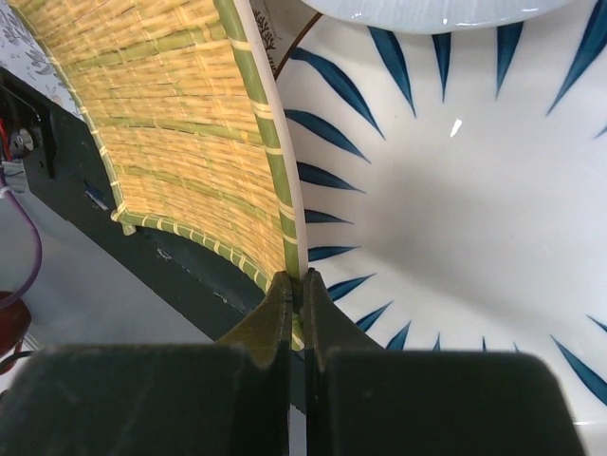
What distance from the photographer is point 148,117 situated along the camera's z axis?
0.654ft

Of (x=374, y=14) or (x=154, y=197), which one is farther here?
(x=154, y=197)

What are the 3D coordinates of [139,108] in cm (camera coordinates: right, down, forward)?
(-8.9, -6.7, 20.1)

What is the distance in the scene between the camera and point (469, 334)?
16.9cm

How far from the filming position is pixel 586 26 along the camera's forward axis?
0.349 feet

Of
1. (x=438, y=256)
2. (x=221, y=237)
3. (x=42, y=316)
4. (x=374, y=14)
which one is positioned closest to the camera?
(x=374, y=14)

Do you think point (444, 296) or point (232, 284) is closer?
point (444, 296)

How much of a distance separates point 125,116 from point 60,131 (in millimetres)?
132

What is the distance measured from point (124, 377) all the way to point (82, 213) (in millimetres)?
367

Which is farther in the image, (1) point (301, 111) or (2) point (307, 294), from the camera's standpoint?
(1) point (301, 111)

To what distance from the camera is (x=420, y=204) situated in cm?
15.6

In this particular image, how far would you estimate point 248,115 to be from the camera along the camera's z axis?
0.433 ft

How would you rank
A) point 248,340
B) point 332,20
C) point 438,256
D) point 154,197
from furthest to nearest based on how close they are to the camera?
point 154,197 > point 438,256 > point 332,20 > point 248,340

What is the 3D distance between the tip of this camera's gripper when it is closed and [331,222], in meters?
0.04

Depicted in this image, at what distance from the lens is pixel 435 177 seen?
0.486 feet

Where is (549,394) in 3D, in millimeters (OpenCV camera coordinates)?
(21, 14, 32)

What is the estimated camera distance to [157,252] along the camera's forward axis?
0.30 m

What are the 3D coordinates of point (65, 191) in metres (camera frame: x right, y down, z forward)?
(-0.222, -0.038, 0.345)

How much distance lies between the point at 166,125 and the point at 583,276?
194 millimetres

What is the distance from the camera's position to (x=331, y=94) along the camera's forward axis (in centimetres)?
15.3

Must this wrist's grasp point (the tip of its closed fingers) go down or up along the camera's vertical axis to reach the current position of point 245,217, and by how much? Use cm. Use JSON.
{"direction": "up", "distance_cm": 2.6}

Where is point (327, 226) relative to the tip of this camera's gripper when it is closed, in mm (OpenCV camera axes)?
(13, -22, 35)

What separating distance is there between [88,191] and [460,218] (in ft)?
0.99

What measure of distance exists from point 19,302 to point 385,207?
649 mm

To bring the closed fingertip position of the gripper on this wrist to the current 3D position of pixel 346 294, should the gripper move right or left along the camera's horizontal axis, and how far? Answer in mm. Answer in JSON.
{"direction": "right", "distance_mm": 24}

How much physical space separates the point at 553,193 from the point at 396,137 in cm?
5.9

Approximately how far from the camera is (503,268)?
0.15 m
